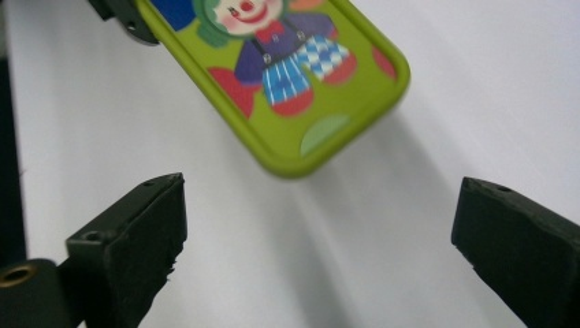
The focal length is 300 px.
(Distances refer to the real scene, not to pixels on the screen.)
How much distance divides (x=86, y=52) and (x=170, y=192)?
0.225 metres

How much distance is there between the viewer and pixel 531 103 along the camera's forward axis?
0.207 meters

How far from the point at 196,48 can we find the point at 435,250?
16.3 centimetres

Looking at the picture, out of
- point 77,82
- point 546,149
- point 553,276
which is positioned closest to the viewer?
point 553,276

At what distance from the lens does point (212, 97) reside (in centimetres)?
11.3

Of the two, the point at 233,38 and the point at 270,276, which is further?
the point at 270,276

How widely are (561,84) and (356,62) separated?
0.631 ft

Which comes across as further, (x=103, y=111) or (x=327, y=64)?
(x=103, y=111)

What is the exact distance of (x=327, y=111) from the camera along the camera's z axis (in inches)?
4.52

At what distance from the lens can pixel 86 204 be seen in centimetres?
18.5

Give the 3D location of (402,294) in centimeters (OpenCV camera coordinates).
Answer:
(6.1, 7.1, 16.1)

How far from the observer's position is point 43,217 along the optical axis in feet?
0.600

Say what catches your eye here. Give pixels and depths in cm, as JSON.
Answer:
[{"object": "case", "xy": [287, 75], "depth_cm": 11.9}]

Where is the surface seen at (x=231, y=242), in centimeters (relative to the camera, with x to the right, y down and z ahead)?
(-3.4, 4.6, 17.4)

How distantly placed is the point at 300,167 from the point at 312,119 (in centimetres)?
2.0

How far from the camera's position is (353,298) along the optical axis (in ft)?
0.529

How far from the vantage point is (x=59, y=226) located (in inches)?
7.11

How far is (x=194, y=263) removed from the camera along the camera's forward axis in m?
0.171
